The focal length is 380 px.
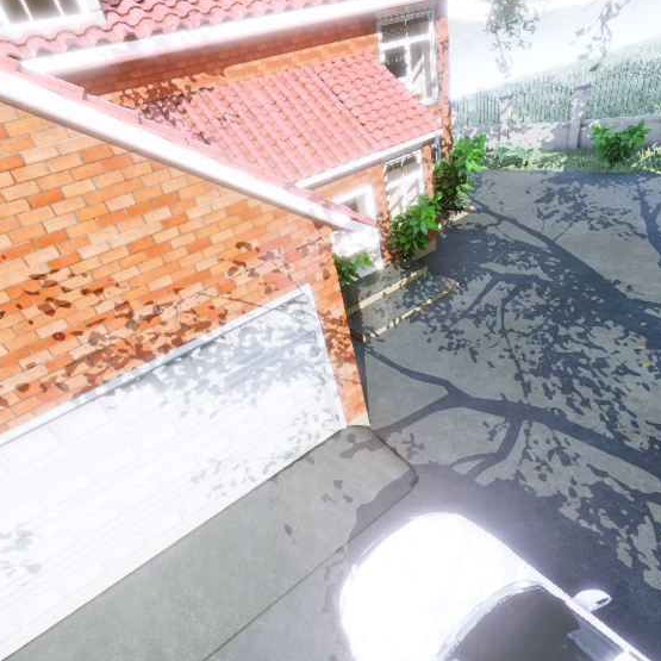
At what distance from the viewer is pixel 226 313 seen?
13.8ft

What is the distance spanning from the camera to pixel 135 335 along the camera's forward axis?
3737mm

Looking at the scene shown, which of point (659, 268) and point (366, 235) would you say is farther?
point (659, 268)

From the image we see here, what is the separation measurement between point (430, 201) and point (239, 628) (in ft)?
29.6

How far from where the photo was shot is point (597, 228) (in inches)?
419

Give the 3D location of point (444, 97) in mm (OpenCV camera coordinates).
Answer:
(3645, -7505, 12388)

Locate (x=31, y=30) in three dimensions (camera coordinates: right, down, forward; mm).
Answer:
(-5353, -5365, 6556)

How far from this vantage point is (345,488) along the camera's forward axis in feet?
17.5

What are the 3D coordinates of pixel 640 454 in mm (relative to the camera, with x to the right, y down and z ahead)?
(3997, 1604, 5128)

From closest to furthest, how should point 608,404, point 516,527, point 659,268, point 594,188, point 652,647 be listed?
1. point 652,647
2. point 516,527
3. point 608,404
4. point 659,268
5. point 594,188

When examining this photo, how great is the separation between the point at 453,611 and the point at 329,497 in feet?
7.36

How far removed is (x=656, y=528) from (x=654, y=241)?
7.85m

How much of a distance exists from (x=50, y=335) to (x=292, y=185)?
2.70 metres

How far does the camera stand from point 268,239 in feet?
13.8

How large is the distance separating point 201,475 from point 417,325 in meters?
5.47

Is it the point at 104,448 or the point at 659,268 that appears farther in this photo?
the point at 659,268

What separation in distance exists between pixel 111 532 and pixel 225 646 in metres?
1.84

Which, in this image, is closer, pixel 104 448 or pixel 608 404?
pixel 104 448

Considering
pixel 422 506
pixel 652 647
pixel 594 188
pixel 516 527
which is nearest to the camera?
pixel 652 647

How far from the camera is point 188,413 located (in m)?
4.52

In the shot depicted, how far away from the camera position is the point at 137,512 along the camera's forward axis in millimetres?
4593

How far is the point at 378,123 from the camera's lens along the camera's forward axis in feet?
30.3

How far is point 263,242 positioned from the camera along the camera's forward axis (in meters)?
4.17
